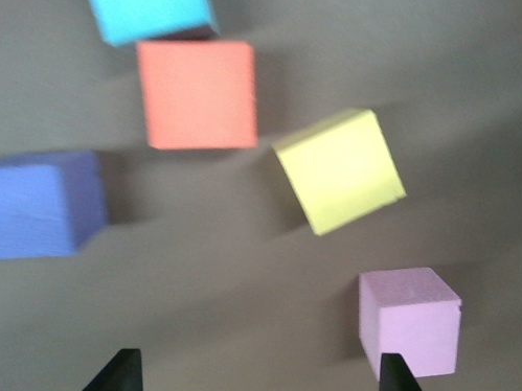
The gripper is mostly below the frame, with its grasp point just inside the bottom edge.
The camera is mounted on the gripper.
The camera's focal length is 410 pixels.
In this image, how far are the gripper's fingertips from the orange cube at (x=198, y=84) in metres? No need to be exact. Leave out the unit. 0.16
How far must the end effector travel sideways and vertically to aim directly at the yellow cube at (x=338, y=163) in metres? No need to be exact. Leave out the unit. Positive means right and down. [0.04, -0.09]
Quick one: is the pink block at (x=410, y=309) leftward of the tool tip? no
Does aligning the hand with the purple block at (x=38, y=204) involve moving right? no
Going 0.3 meters along the direction the fingers point: short of the pink block at (x=410, y=309) still? no
Tell me how much farther the gripper must advance to line up with the purple block at (x=38, y=204). (in metres) No need to be exact. Leave out the unit. 0.09
How far is the yellow cube at (x=338, y=163) in front of your fingers, counting only the gripper's forward direction in metres? No need to be exact. Leave out the unit. 0.10
